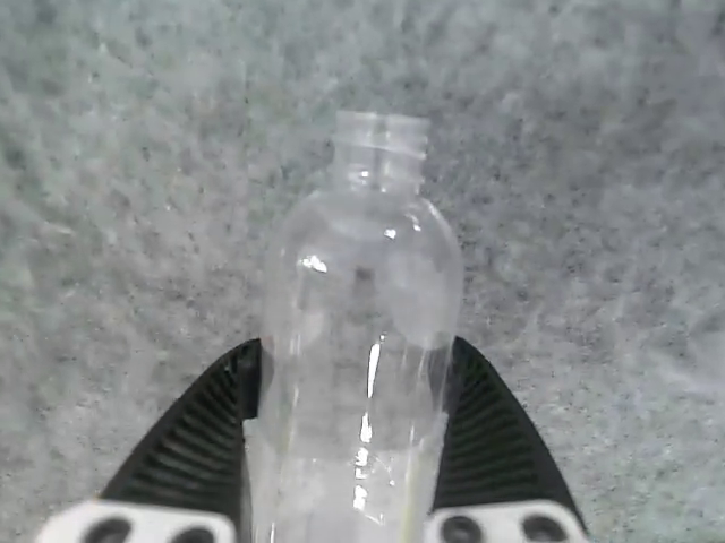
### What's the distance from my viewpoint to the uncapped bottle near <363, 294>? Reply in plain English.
The camera's distance to the uncapped bottle near <363, 294> comes out to 13.3 centimetres.

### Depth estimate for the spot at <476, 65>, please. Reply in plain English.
The spot at <476, 65> appears at a camera distance of 12.4 centimetres.

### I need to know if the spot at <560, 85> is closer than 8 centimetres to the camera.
No

